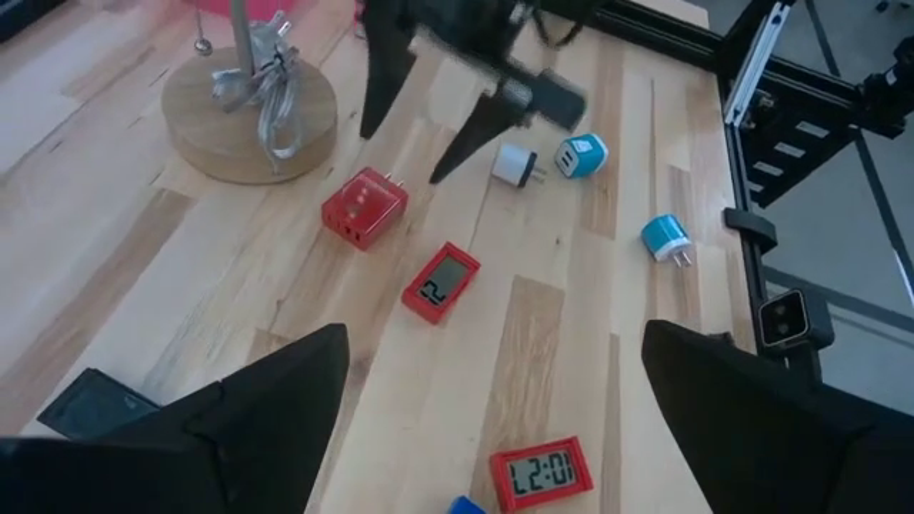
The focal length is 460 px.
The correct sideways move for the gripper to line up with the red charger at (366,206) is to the left.
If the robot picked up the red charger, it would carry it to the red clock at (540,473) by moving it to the right in the frame.
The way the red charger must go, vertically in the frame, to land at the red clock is down.
